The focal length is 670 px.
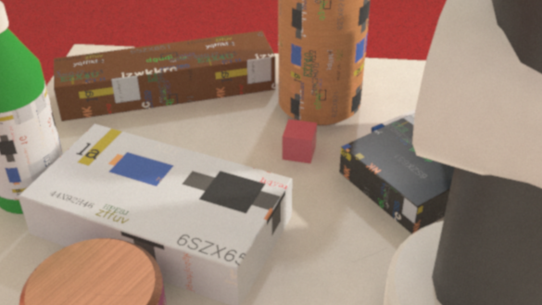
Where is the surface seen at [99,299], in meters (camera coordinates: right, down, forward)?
(-0.101, 0.086, 0.396)

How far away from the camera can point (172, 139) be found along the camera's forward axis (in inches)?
22.49

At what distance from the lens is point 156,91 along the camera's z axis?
0.596 metres

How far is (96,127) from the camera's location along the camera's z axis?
52.1cm

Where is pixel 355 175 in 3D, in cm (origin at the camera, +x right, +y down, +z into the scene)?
(6.4, 1.8, 51.7)

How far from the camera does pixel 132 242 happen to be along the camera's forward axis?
1.437 ft

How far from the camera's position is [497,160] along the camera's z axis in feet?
0.974

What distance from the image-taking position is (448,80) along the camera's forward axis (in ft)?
0.937

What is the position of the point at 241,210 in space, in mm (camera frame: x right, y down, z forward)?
(-20, 39, 448)

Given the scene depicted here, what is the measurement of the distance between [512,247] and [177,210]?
0.215m

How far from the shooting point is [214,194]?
0.461 meters

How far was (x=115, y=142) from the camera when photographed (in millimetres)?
506

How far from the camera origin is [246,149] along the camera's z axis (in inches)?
22.04
